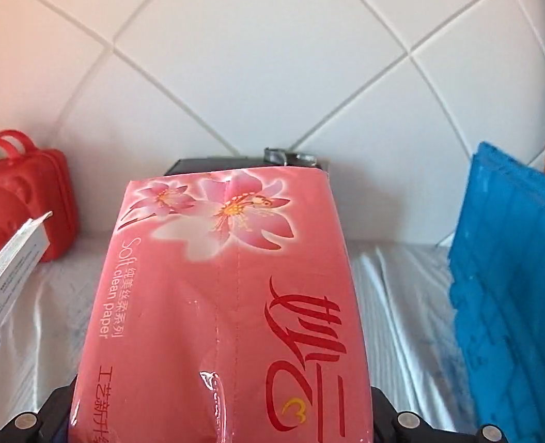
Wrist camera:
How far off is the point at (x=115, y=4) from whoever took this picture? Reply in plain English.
Approximately 0.50 m.
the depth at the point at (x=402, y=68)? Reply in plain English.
Maybe 0.58 m.
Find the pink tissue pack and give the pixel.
(x=224, y=319)
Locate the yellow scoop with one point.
The camera can't see the yellow scoop from here.
